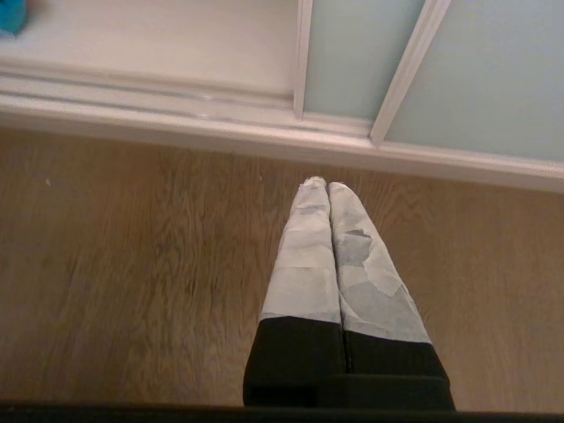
the depth at the spot at (454, 116)? Answer: approximately 24.2 inches
the depth at the spot at (466, 346)? Answer: approximately 27.0 inches
the depth at the spot at (455, 168)? Answer: approximately 30.0 inches
the depth at the spot at (157, 391)? Answer: approximately 25.6 inches
the depth at the spot at (422, 141)? Answer: approximately 27.4 inches
the depth at the spot at (164, 371)? Answer: approximately 26.0 inches
Report the depth value at the spot at (87, 200). Answer: approximately 30.1 inches
